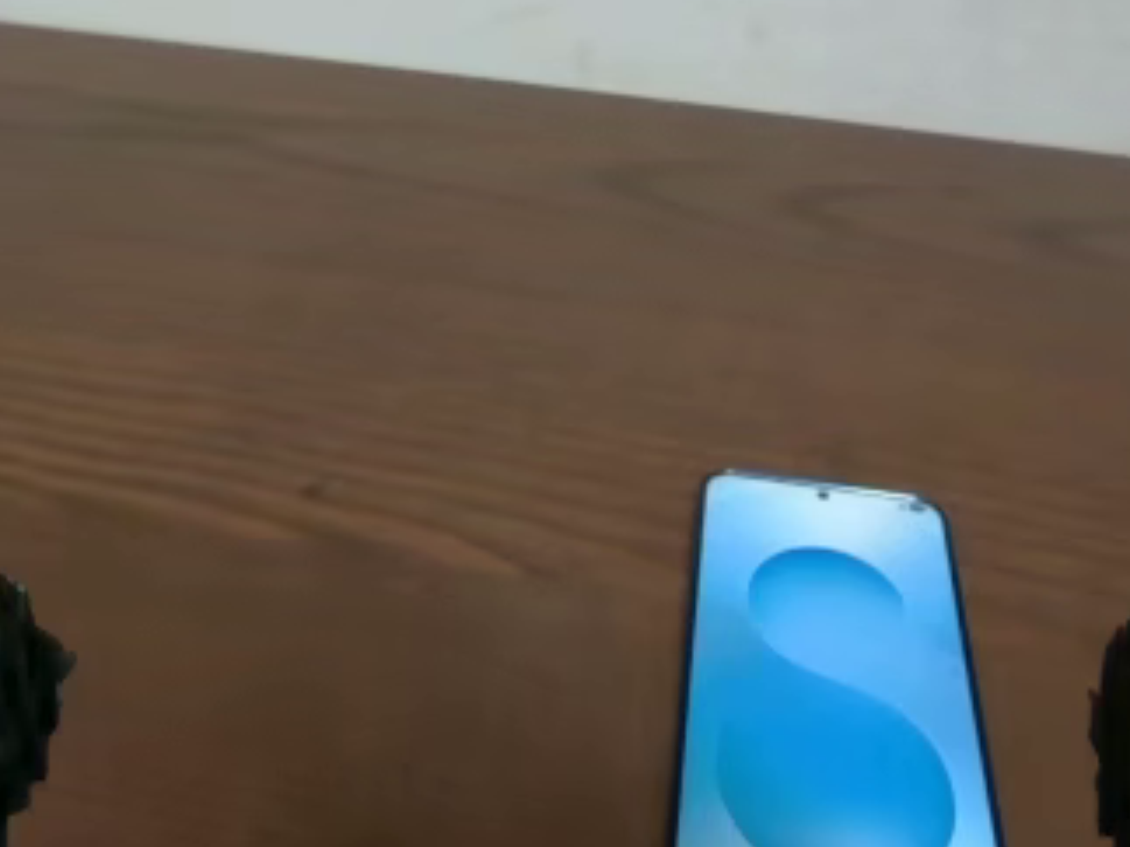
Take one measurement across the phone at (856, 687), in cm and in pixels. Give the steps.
Real size ≈ 7.4 cm
Edge pixels: (687, 687), (974, 687)
Size in pixels = 974 - 687 = 287 px
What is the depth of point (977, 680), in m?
0.303
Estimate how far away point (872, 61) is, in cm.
59.5
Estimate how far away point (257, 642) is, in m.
0.297
